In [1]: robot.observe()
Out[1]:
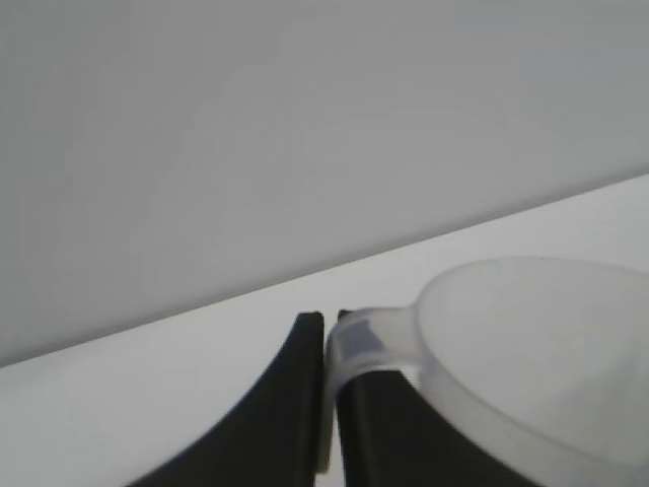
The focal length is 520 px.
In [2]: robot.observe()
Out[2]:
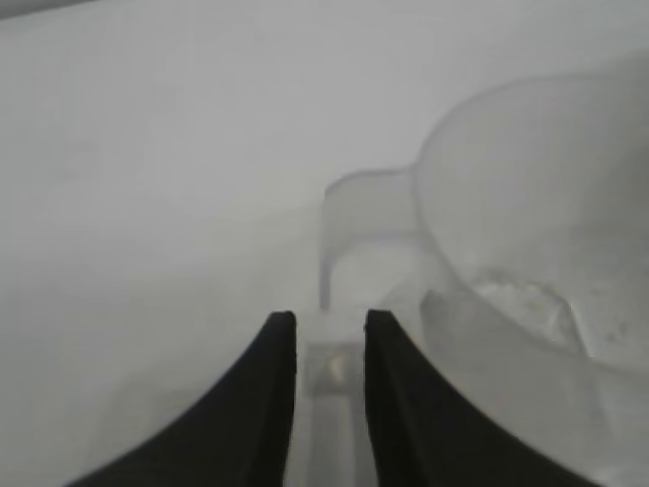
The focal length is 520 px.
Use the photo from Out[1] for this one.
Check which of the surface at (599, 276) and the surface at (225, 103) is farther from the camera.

the surface at (599, 276)

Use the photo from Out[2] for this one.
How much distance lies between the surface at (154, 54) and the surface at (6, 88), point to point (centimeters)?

7.6 centimeters

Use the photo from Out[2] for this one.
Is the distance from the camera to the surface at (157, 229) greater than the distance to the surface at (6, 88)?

no

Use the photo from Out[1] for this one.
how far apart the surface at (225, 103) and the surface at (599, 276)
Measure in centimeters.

30.5 centimeters

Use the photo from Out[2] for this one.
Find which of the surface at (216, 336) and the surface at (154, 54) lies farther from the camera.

the surface at (154, 54)

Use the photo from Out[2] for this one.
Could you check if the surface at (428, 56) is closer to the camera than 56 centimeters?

yes

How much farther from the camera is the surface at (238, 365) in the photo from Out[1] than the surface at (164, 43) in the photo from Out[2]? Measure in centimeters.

6.7 centimeters

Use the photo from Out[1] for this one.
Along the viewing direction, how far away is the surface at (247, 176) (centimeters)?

37.8 centimeters

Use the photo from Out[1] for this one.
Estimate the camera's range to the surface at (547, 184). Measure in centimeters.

50.5 centimeters

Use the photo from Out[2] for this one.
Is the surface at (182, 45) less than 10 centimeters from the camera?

no

